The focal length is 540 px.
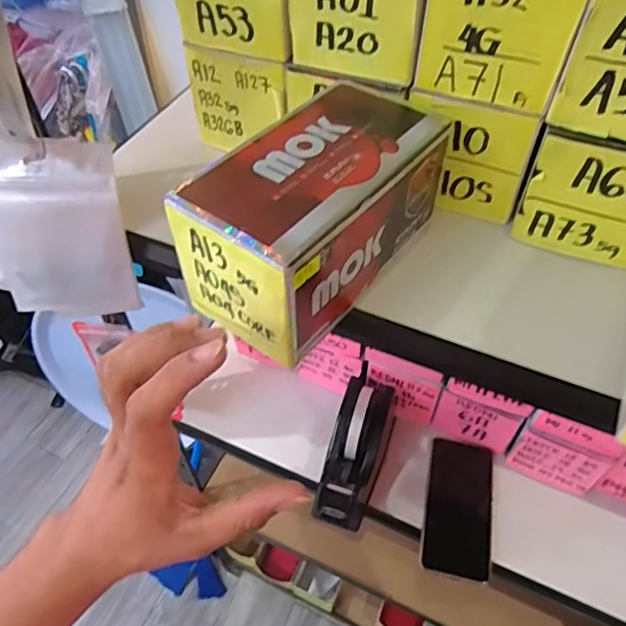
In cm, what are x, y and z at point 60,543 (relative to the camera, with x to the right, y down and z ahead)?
(-14.5, 13.2, 31.1)

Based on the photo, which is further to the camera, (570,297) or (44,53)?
(44,53)

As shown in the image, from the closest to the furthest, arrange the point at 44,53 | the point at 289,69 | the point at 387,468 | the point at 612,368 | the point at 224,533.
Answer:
the point at 224,533 < the point at 612,368 < the point at 289,69 < the point at 387,468 < the point at 44,53

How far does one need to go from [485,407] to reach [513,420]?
0.03 meters

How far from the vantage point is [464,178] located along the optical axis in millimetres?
423

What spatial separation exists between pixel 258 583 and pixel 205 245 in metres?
1.24

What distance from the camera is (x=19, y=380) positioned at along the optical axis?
1732 millimetres

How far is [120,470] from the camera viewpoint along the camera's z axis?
0.28 metres

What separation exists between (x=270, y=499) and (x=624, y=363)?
23.3cm

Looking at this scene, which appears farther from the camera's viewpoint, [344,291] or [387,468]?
[387,468]

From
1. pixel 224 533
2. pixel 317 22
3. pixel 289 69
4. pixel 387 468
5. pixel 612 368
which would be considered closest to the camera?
pixel 224 533

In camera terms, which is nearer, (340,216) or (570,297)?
(340,216)

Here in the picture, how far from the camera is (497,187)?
417 millimetres

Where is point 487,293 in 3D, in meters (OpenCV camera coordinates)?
(0.125, -0.014, 0.390)

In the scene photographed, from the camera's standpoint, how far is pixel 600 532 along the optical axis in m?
0.62

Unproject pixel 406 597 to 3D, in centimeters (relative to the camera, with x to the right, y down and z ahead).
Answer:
(16.2, 49.7, 94.6)

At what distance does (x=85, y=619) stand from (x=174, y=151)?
128.7 cm

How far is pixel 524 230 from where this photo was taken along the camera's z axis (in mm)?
416

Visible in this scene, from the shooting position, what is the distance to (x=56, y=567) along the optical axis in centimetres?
30.5

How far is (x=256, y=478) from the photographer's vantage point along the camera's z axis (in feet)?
3.33

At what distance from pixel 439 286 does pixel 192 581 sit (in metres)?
1.23

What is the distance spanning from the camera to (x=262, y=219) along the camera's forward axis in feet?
0.99

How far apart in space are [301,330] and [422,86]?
198mm
